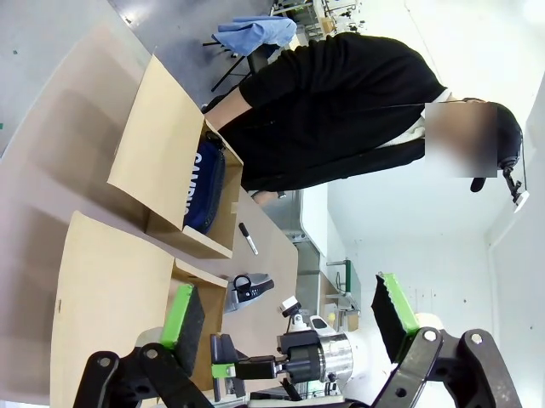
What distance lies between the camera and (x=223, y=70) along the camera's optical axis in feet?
8.800

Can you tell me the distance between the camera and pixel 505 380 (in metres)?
0.061

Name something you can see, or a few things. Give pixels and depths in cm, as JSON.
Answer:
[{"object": "pen", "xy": [248, 237], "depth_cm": 91.5}, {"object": "case", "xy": [205, 187], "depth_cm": 62.0}]

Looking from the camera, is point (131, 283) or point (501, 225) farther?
point (501, 225)

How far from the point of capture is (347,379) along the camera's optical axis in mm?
463

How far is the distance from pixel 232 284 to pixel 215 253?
0.141 m

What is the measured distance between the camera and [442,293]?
314.6cm

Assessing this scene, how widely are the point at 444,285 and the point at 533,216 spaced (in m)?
1.334

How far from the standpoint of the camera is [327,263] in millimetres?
2233

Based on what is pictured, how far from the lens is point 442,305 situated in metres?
3.080

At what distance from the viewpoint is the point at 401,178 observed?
9.691 ft

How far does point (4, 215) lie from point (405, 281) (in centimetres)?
376.8

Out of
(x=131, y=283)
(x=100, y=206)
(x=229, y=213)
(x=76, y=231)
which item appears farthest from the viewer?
(x=229, y=213)

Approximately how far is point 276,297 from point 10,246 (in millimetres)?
918

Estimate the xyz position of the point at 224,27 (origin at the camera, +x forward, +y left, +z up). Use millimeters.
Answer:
(2142, 379, 1437)

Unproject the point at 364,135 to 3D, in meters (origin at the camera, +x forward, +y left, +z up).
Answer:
(0.795, -0.248, 0.198)

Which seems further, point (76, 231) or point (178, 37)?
point (178, 37)

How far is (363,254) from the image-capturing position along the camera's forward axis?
3.790 m
